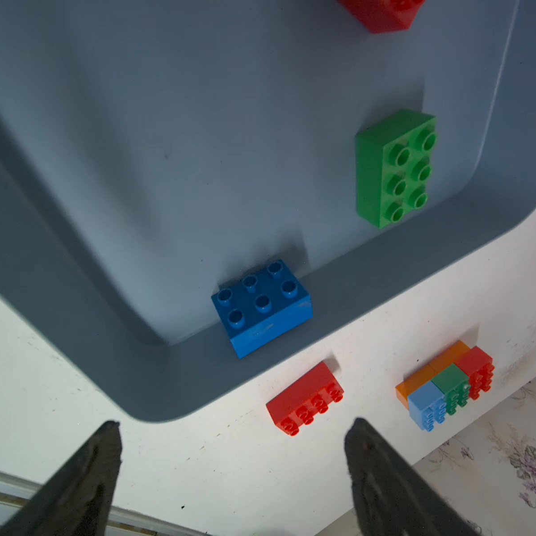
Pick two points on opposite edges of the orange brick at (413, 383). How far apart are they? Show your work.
Real size: about 5.1 cm
Edges: (400, 400), (428, 366)
Size in the image = sqrt((428 - 400)^2 + (400 - 366)^2) = 44 px
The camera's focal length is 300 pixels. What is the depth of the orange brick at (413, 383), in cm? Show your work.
Depth = focal length * real size / size in the image = 300 * 5.1 / 44 = 34.8 cm
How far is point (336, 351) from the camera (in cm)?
27.0
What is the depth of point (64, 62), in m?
0.102
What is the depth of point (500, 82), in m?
0.177
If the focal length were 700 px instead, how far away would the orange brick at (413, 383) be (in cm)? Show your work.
Depth = focal length * real size / size in the image = 700 * 5.1 / 44 = 81.1 cm
